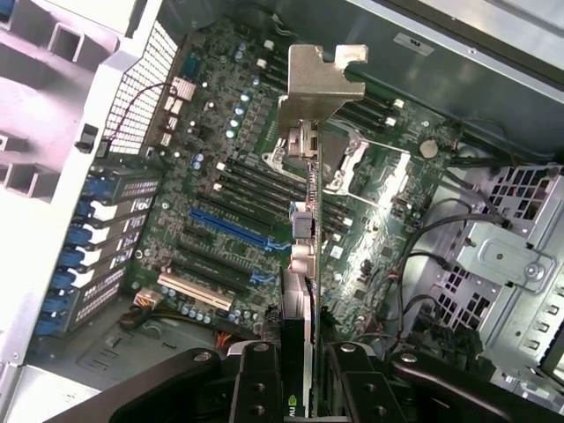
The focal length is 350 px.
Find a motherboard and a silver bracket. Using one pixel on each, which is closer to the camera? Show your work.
Motherboard: pixel (212, 251), depth ≈ 39.2 cm
Silver bracket: pixel (494, 253), depth ≈ 31.2 cm
Compare the depths: 31.2 < 39.2
Answer: silver bracket
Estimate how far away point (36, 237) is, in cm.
40.5
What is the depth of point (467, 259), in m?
0.31
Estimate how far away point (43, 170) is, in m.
0.38
